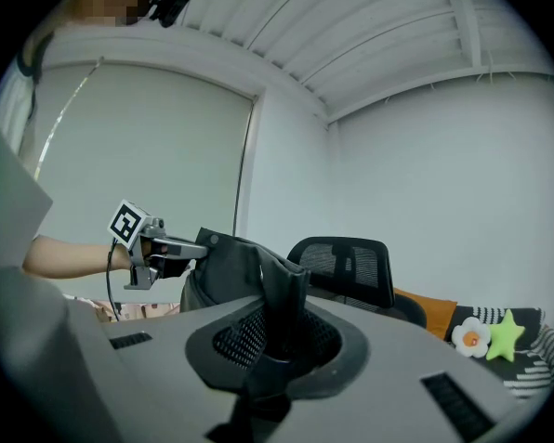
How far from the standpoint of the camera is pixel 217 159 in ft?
3.642

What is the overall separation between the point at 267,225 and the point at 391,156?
146.8 cm

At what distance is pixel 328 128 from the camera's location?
5.664 feet

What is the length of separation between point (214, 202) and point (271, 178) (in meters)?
0.522

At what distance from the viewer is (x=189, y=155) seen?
0.972 m

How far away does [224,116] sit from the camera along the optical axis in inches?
44.01

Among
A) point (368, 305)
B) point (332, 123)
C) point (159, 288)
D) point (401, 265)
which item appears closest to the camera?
point (368, 305)

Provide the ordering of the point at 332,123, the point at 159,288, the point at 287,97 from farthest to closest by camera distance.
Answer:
the point at 332,123 → the point at 287,97 → the point at 159,288

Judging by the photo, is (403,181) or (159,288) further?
(403,181)

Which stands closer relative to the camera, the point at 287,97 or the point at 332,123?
the point at 287,97

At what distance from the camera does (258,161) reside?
107.6cm

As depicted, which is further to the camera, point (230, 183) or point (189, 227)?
point (230, 183)

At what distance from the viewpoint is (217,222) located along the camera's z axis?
1.130 m

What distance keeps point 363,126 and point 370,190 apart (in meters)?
0.862

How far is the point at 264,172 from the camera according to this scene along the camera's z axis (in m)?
1.108

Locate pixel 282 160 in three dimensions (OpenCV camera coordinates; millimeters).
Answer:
(45, -560, 1218)

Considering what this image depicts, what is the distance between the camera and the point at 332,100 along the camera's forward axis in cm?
148.4

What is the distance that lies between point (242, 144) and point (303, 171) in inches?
26.31

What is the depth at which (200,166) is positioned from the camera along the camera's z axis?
1.031 meters

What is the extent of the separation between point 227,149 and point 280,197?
25.75 inches

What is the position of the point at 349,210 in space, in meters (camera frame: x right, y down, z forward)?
(0.845, -0.129, 1.513)

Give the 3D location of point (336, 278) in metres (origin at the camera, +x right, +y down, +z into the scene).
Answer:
(0.201, 0.195, 0.440)

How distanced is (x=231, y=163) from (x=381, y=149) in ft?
5.200
